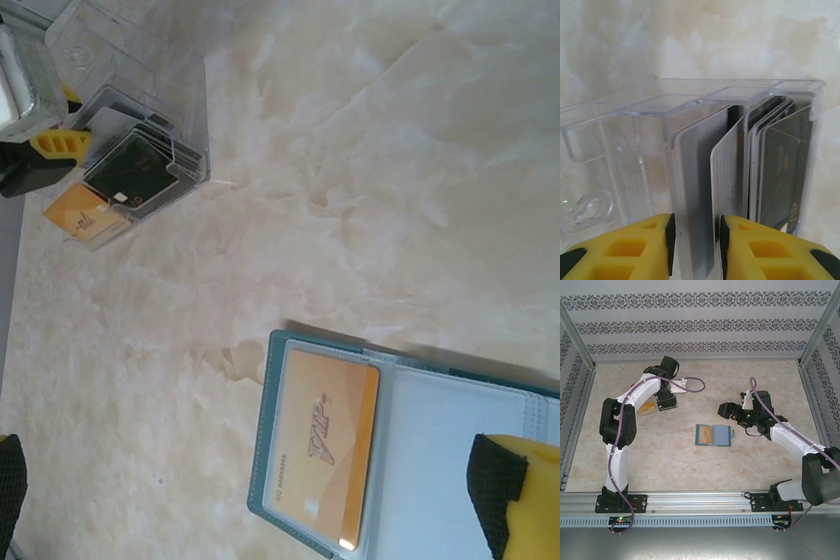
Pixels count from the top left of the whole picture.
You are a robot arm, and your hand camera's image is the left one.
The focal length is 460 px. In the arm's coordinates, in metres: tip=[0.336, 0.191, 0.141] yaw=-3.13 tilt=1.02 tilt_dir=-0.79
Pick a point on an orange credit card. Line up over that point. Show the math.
Orange credit card: pixel (327, 449)
Spot straight below the gripper: (489, 421)
Gap right in the picture ≈ -0.077 m
Gap up in the picture ≈ -0.017 m
Picture right, in the arm's axes = (cos(yaw), sin(yaw)) = (cos(-3.13), sin(-3.13)) = (-1.000, -0.012)
Picture up, in the arm's axes = (-sin(yaw), cos(yaw)) = (0.012, -1.000)
Move = gap right × picture right + gap up × picture up = -0.077 × (-1.000, -0.012) + (-0.017) × (0.012, -1.000) = (0.077, 0.018) m
Goal = tip + move = (0.336, 0.191) + (0.077, 0.018) = (0.413, 0.209) m
Distance to move = √(0.077² + 0.018²) = 0.079 m
Lined up before moving (within 0.02 m)? 0.079 ≥ 0.02, so no
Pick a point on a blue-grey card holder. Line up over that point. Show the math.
Blue-grey card holder: pixel (266, 432)
Spot straight below the gripper: (489, 421)
Gap right in the picture ≈ -0.119 m
Gap up in the picture ≈ -0.012 m
Picture right, in the arm's axes = (cos(yaw), sin(yaw)) = (cos(-3.13), sin(-3.13)) = (-1.000, -0.012)
Picture up, in the arm's axes = (-sin(yaw), cos(yaw)) = (0.012, -1.000)
Move = gap right × picture right + gap up × picture up = -0.119 × (-1.000, -0.012) + (-0.012) × (0.012, -1.000) = (0.119, 0.013) m
Goal = tip + move = (0.336, 0.191) + (0.119, 0.013) = (0.455, 0.204) m
Distance to move = √(0.119² + 0.013²) = 0.120 m
Lined up before moving (within 0.02 m)? 0.120 ≥ 0.02, so no
